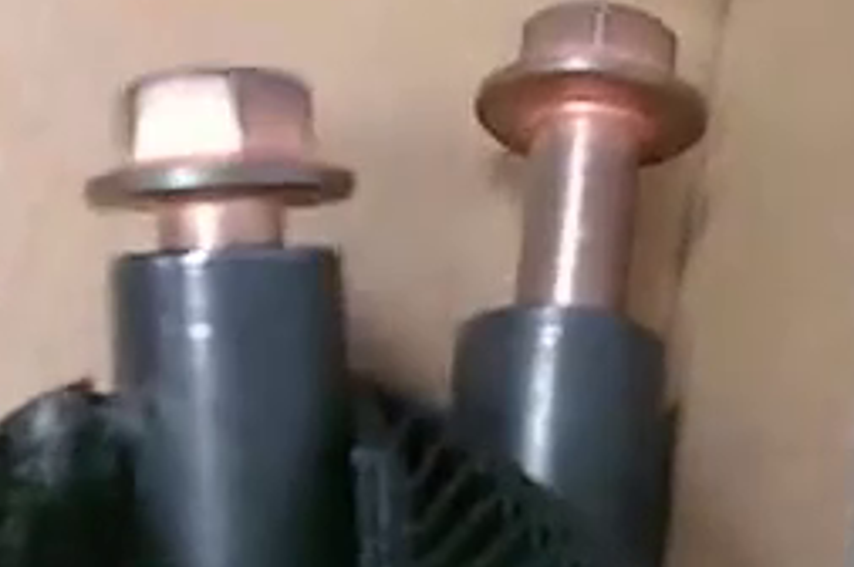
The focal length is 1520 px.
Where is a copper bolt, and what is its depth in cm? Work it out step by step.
Location: (589, 102)
Edge pixels: (517, 274), (635, 12)
Apparent size = √((635 − 517)² + (274 − 12)²) = 287 px
Actual size ≈ 2.6 cm
Distance = focal length × actual size ÷ apparent size = 1520 × 2.6 ÷ 287 = 13.8 cm
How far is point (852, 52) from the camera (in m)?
0.126
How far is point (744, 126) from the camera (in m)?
0.142
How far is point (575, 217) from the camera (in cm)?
13.2
